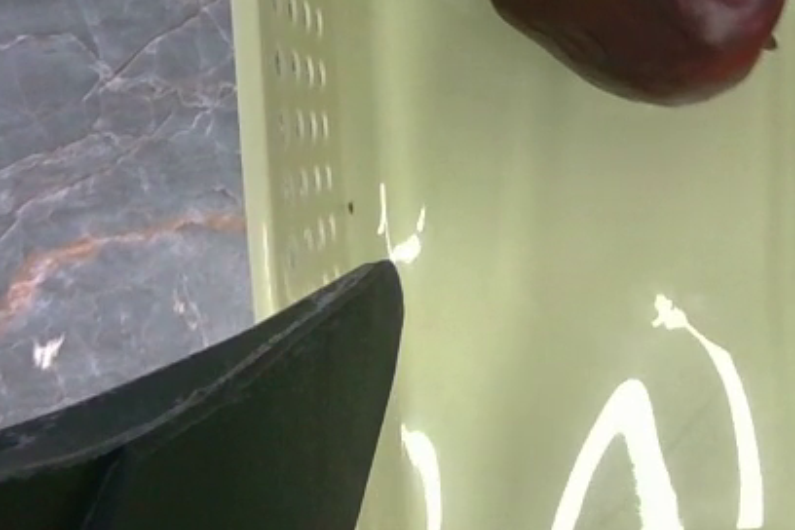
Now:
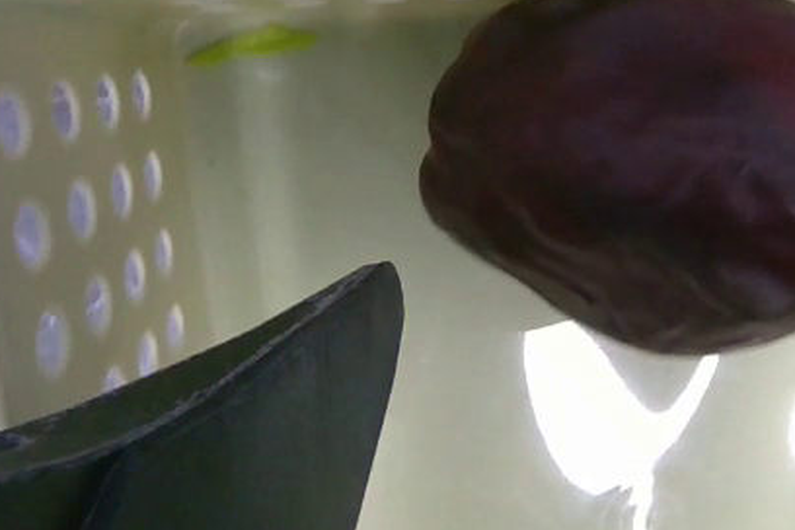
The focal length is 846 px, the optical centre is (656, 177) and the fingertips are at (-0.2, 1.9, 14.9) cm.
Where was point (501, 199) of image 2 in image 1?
out of view
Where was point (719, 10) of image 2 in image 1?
out of view
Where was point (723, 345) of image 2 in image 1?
[685, 77]
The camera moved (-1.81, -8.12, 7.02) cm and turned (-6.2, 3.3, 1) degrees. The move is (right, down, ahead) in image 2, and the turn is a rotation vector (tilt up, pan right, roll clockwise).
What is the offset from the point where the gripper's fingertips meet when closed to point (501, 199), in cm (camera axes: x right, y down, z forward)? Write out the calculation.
In image 1: out of view, so can't triangulate
Depth: about 14.5 cm
Right of the camera = (x - centre x) * depth / focal length = (501 - 656) * 14.5 / 846 = -2.7 cm
Down from the camera = (y - centre y) * depth / focal length = (199 - 177) * 14.5 / 846 = 0.4 cm
From the fingertips = (right, down, depth) - fingertips = (-2.7, 0.4, 14.5) - (-0.2, 1.9, 14.9) = (-2.5, -1.5, -0.4) cm
Between the fingers? maybe
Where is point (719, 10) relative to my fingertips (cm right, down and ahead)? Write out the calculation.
In image 1: out of view, so can't triangulate
Depth: about 14.3 cm
Right of the camera = (x - centre x) * depth / focal length = (719 - 656) * 14.3 / 846 = 1.1 cm
Down from the camera = (y - centre y) * depth / focal length = (10 - 177) * 14.3 / 846 = -2.8 cm
From the fingertips = (right, down, depth) - fingertips = (1.1, -2.8, 14.3) - (-0.2, 1.9, 14.9) = (1.3, -4.7, -0.6) cm
Between the fingers? no
